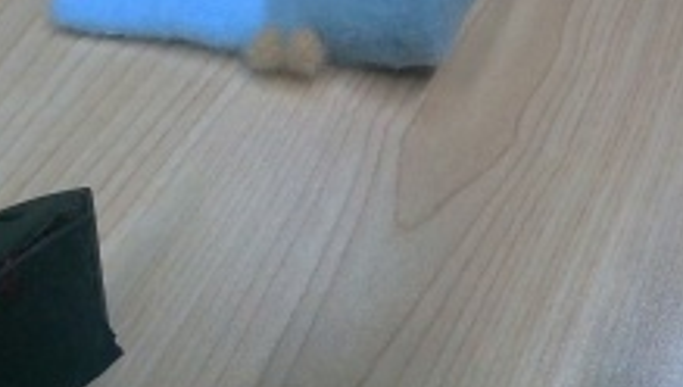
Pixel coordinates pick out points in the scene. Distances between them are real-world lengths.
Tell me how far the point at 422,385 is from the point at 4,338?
0.07 m

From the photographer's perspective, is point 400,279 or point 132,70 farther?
point 132,70

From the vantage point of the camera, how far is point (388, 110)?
0.15 m

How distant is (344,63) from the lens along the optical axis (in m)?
0.16

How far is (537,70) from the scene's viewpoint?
15.8 centimetres

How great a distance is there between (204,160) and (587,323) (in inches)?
3.38

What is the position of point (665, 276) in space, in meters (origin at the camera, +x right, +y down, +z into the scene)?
(0.061, 0.016, 0.125)

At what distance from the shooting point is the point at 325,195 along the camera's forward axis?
0.466 feet

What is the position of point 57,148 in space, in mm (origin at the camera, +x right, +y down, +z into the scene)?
(-64, -10, 155)

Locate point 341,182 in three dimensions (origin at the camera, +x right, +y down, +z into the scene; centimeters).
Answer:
(0.0, -0.2, 14.4)

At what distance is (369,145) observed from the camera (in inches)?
5.86

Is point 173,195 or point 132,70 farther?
point 132,70

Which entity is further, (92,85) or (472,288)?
(92,85)

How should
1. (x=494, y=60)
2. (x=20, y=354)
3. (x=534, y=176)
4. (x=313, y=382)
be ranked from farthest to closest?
1. (x=494, y=60)
2. (x=534, y=176)
3. (x=313, y=382)
4. (x=20, y=354)

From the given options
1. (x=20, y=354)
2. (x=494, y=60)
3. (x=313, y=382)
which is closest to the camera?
(x=20, y=354)

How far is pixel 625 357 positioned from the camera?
117mm

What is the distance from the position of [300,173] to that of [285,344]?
39 mm

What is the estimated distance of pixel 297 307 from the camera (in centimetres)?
12.8

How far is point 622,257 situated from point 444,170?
0.130 feet

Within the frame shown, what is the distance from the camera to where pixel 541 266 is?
0.13 meters

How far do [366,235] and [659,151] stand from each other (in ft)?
0.21

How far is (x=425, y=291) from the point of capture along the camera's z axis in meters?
0.13

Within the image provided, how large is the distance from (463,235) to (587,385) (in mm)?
36
